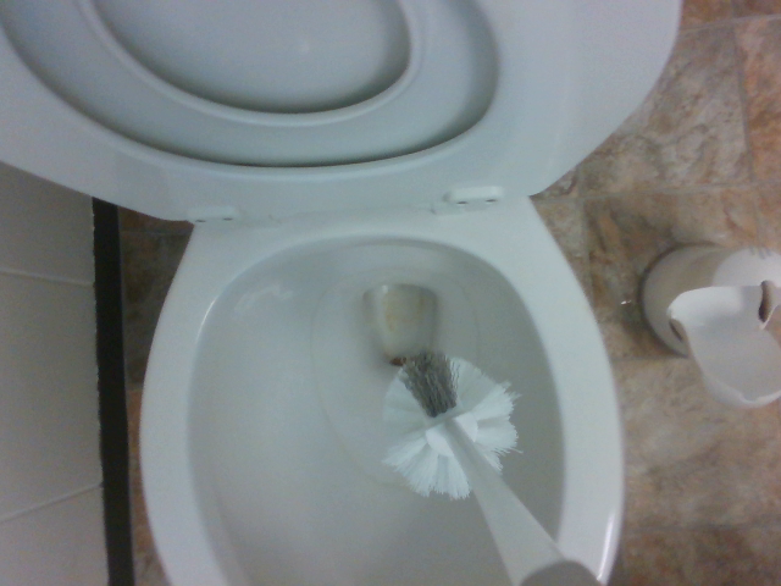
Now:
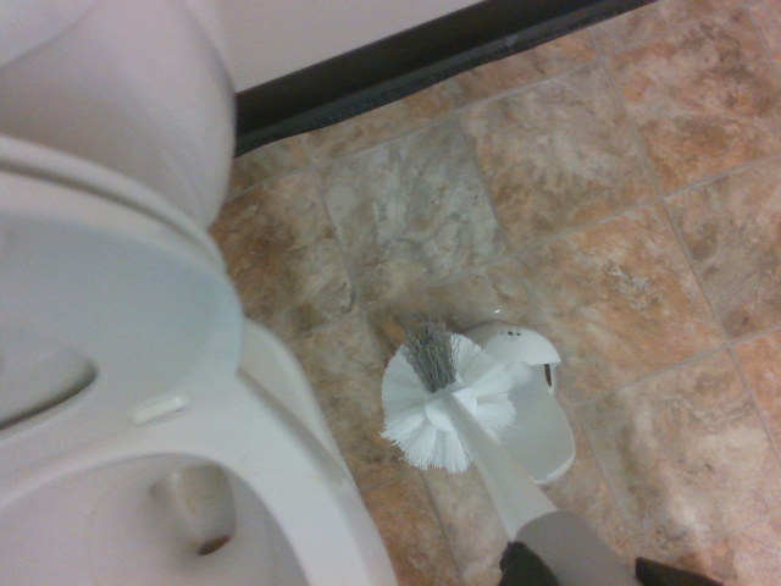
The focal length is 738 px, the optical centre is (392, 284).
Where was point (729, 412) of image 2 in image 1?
out of view
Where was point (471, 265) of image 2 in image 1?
[706, 182]
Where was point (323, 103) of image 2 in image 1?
out of view
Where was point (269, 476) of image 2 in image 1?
[537, 293]
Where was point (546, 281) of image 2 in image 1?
[779, 218]
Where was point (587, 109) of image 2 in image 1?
out of view
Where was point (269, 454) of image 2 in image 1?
[542, 274]
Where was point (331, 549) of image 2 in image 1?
[580, 375]
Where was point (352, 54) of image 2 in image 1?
out of view
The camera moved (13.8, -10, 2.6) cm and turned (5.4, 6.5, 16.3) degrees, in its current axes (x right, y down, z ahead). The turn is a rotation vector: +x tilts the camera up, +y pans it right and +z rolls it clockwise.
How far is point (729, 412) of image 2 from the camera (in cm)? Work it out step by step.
Match in image 1: out of view, so can't triangulate
Estimated depth ≈ 88.1 cm
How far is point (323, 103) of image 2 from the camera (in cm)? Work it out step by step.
Match in image 1: out of view, so can't triangulate
Estimated depth ≈ 93.4 cm
